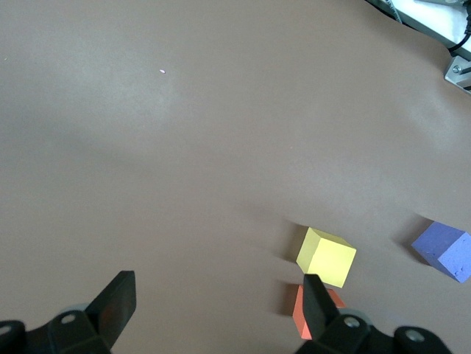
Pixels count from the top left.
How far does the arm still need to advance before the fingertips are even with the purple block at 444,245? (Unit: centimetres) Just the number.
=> 27.3
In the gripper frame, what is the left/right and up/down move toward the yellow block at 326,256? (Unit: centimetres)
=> right by 14.1 and down by 7.3
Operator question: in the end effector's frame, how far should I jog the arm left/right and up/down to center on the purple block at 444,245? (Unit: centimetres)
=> right by 33.2 and down by 6.3
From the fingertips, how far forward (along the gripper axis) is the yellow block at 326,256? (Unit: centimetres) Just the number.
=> 25.3
